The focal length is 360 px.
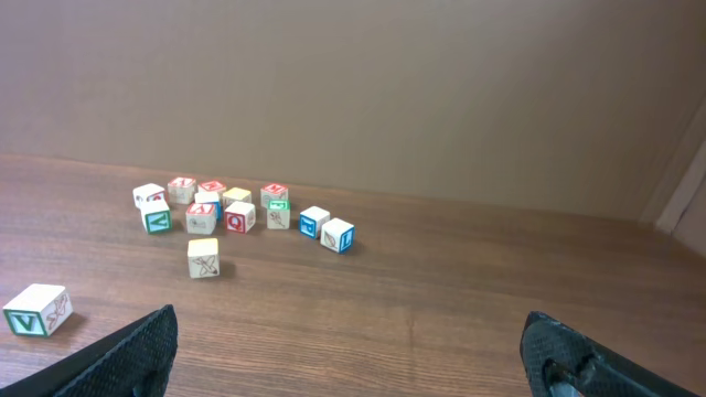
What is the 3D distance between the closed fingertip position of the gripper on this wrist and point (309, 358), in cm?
23.7

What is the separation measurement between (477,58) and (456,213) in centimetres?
24.5

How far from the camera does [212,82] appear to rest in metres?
0.572

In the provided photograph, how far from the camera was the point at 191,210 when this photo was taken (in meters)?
0.457

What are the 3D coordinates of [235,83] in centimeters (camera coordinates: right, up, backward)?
(-18.3, 18.3, -57.2)

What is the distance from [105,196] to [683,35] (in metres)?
0.883

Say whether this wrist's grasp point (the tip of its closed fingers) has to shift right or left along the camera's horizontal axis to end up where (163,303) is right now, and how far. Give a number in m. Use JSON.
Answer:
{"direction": "left", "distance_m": 0.179}

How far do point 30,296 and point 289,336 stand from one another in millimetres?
219

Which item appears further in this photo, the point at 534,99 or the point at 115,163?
the point at 115,163

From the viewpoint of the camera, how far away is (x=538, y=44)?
1.742 feet

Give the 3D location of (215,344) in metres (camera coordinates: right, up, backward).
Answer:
(-0.116, -0.128, -0.308)

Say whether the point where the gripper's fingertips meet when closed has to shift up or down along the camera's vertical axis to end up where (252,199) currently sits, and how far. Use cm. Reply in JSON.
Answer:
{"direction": "up", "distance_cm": 3.2}

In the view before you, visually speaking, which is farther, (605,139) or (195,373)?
(605,139)

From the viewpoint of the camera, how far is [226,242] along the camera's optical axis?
451 mm

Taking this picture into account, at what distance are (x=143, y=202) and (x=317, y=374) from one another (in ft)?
1.146

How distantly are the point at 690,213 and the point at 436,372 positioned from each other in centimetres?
58.9

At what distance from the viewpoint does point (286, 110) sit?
58.8cm

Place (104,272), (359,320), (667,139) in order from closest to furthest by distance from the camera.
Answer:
(359,320)
(104,272)
(667,139)

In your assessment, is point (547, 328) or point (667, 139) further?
point (667, 139)

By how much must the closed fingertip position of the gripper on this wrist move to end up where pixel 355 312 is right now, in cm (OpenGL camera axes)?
(0.6, -8.2, -26.7)

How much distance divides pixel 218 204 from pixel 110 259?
0.141 m

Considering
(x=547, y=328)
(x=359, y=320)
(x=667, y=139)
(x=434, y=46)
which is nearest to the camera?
(x=547, y=328)

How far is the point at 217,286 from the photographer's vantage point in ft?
1.232

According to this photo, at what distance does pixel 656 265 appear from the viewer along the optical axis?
51.2cm

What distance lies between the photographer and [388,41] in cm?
53.7

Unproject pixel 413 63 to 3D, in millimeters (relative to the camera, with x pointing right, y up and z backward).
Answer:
(98, 206, -550)

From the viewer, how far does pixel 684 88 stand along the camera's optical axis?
0.550 metres
